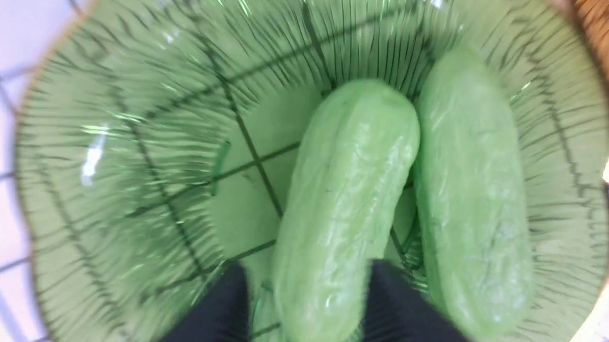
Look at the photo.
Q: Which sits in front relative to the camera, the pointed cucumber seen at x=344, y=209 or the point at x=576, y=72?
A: the pointed cucumber seen at x=344, y=209
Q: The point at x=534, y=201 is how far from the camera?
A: about 22.1 cm
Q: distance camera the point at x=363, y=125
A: about 18.3 cm
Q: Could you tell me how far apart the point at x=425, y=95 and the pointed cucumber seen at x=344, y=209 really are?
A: about 6.4 cm
